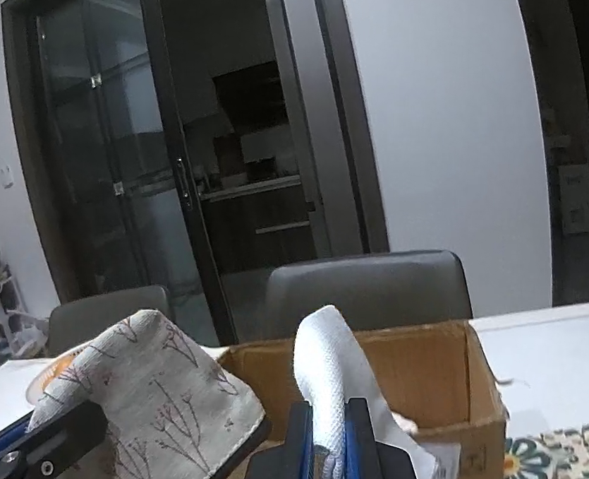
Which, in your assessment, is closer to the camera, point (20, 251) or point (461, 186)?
point (461, 186)

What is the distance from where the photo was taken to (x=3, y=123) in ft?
5.67

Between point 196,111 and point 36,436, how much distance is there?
3.84 metres

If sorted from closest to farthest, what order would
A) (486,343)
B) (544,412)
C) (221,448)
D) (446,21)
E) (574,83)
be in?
(221,448) < (544,412) < (486,343) < (446,21) < (574,83)

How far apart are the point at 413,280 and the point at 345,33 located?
0.99 m

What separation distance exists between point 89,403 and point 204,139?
3827mm

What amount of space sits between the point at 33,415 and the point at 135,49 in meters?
1.82

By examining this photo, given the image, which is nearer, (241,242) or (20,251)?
(20,251)

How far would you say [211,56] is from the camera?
3.49 m

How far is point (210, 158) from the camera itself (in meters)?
3.83

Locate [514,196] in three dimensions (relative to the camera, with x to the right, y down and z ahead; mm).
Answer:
(733, -161, 1330)

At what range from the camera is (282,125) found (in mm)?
3614

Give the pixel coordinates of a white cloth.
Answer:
(329, 376)

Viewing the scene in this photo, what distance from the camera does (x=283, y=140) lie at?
3.67 metres

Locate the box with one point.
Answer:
(433, 376)

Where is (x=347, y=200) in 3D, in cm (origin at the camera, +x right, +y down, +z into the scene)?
(19.4, -14.4, 160.5)

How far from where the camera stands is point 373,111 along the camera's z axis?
1.38 meters

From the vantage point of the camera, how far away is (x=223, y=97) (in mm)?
3604

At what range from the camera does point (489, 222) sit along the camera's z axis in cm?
137.3
